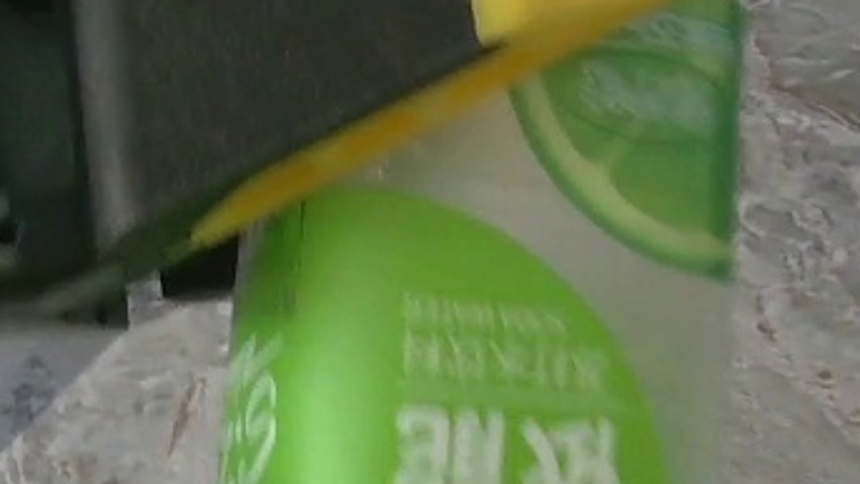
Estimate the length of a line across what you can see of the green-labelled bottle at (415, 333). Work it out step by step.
Physical size ≈ 5.9 cm
Edges: (235, 324), (728, 349)
Size in the image = √((728 - 235)² + (349 - 324)²) = 494 px
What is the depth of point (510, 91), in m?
0.104
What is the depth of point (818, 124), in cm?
46.6
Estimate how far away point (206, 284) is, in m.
0.160
